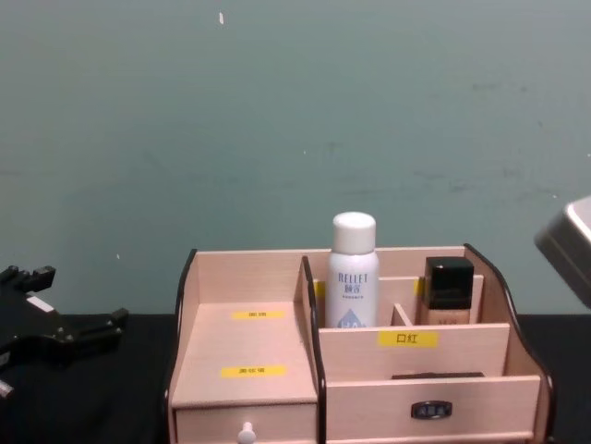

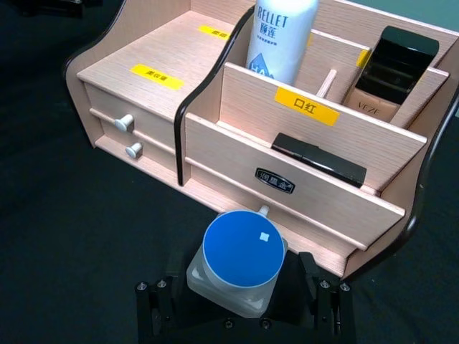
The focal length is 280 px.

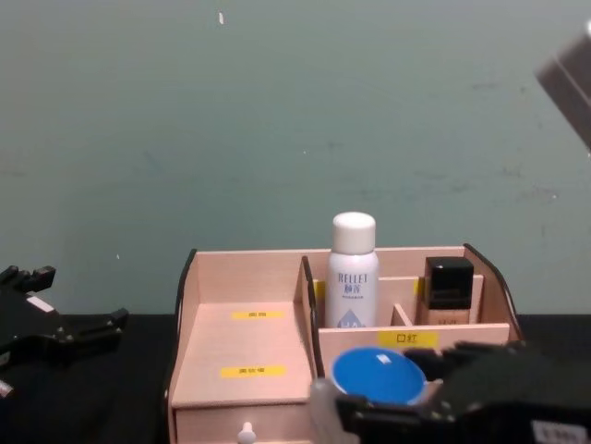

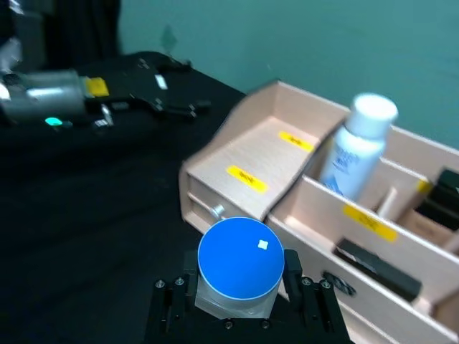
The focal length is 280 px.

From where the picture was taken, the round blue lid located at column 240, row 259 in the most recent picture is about 15.1cm away.
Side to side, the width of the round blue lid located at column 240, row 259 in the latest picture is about 4.6cm.
